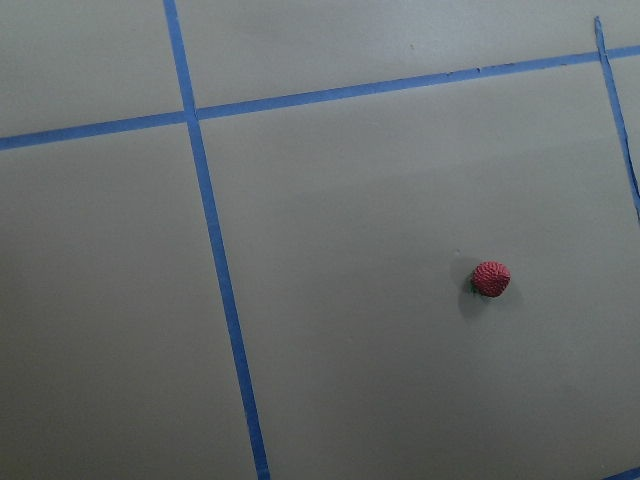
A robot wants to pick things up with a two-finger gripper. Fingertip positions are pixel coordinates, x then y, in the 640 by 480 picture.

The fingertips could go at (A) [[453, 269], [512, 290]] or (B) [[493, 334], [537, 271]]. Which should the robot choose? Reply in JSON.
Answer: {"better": "A", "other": "misses"}

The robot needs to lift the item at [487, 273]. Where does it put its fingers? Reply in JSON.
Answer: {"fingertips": [[483, 250], [484, 309]]}

